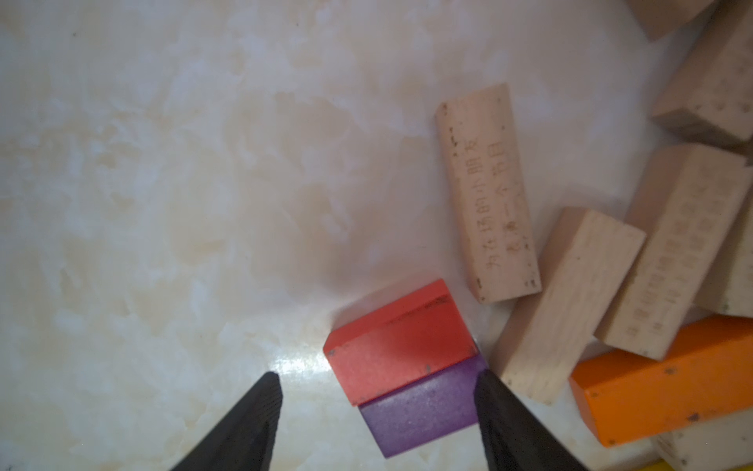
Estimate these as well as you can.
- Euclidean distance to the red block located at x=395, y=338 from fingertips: 0.02 m.
